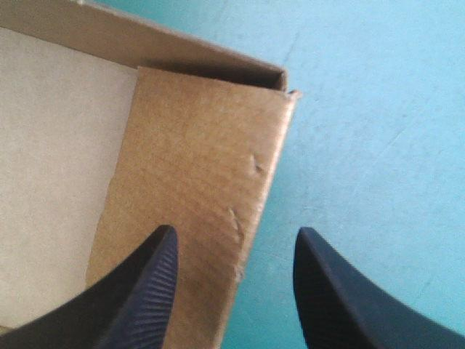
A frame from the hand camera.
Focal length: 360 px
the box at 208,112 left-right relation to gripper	Left.
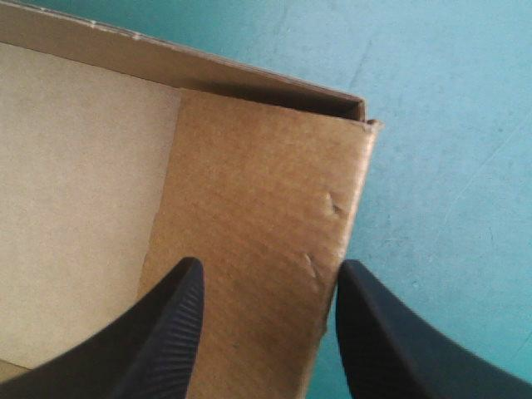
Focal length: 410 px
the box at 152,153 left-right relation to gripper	Left.
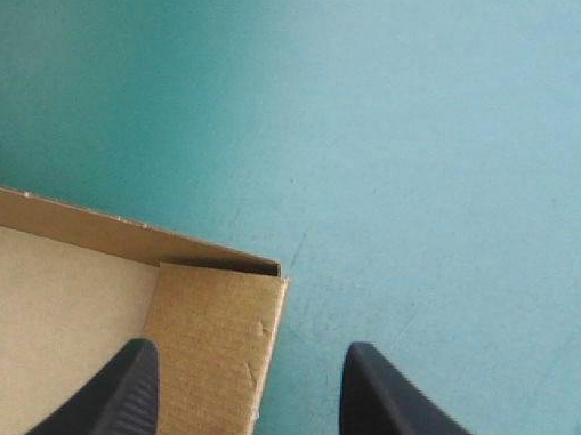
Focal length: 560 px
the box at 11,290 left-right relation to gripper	Left.
